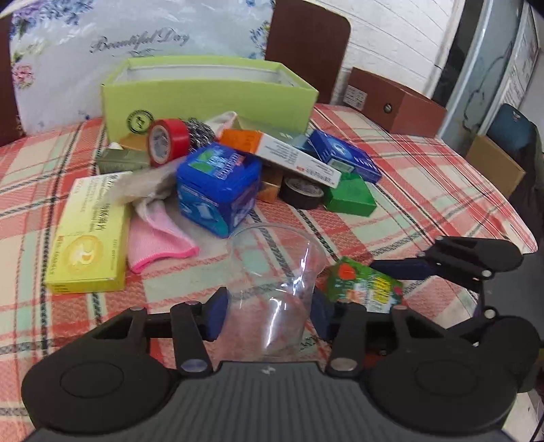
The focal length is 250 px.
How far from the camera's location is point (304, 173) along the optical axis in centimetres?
23.1

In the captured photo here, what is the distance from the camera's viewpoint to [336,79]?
53.1cm

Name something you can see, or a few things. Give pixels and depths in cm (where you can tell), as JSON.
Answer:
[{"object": "clear plastic cup", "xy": [275, 272]}, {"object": "yellow box", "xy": [88, 235], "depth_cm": 16.4}, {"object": "long orange-white box", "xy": [282, 153], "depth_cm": 20.9}, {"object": "brown box", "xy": [394, 105], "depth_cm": 47.1}, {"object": "pink cloth", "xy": [156, 238], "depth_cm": 19.2}, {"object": "lime open box", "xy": [207, 99], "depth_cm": 27.0}]

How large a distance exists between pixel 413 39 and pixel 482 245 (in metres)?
0.780

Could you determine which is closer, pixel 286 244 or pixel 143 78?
pixel 286 244

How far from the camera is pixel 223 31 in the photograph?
0.346 m

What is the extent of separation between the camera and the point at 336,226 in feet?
0.852

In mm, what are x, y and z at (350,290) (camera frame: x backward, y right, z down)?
(-174, 60, 44)

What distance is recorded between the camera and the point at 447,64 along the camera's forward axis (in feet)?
2.150

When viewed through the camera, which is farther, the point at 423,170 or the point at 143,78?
the point at 423,170

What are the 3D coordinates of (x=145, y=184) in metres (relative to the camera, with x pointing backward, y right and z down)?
(-0.178, -0.096, -0.035)

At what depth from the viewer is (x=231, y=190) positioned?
0.182 m

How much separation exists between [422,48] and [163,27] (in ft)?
2.626

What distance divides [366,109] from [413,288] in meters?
0.493

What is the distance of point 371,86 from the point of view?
0.507 m

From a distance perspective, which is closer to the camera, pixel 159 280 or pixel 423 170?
pixel 159 280

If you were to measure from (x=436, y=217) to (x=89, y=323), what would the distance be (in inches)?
17.40

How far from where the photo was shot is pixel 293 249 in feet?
0.540
